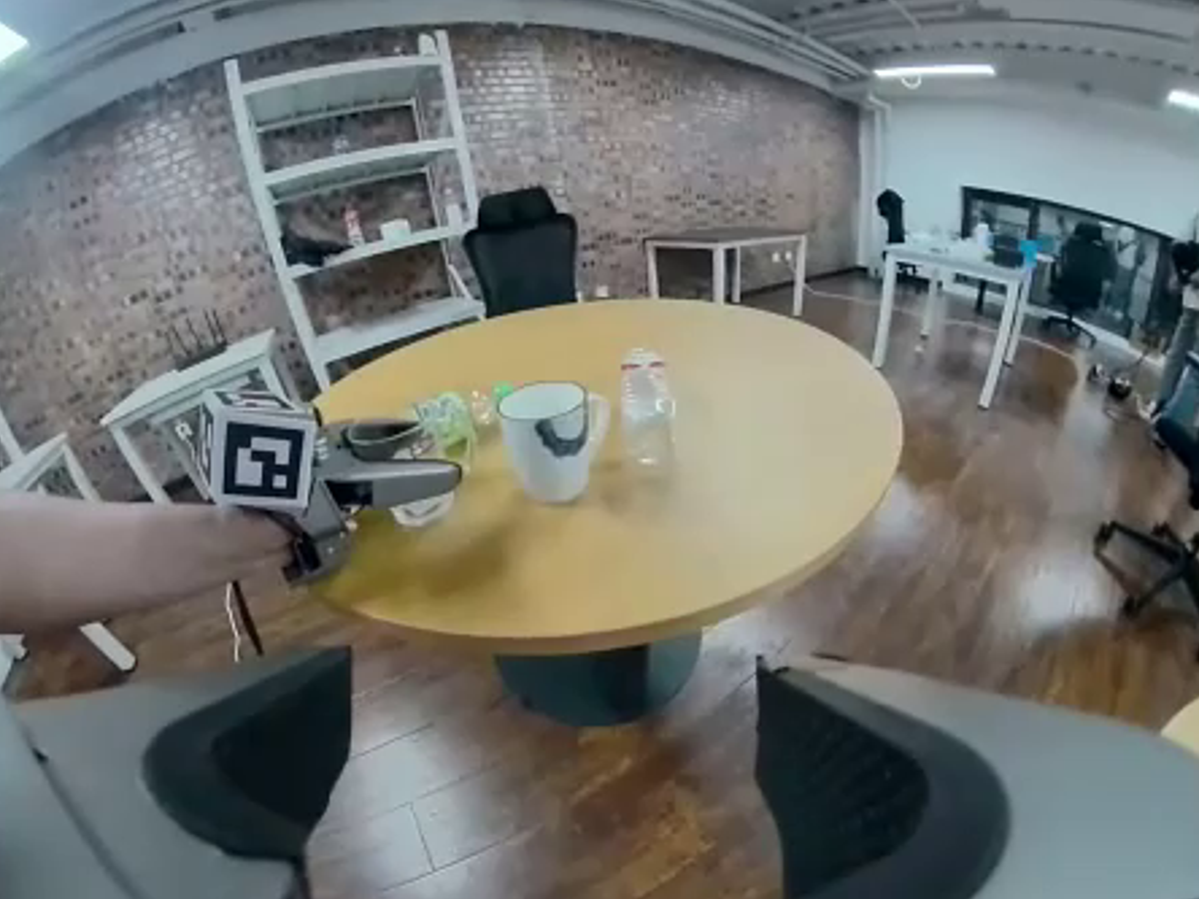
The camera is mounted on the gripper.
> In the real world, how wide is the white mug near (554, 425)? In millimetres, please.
about 78 millimetres
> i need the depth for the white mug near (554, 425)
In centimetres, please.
about 31.8 centimetres
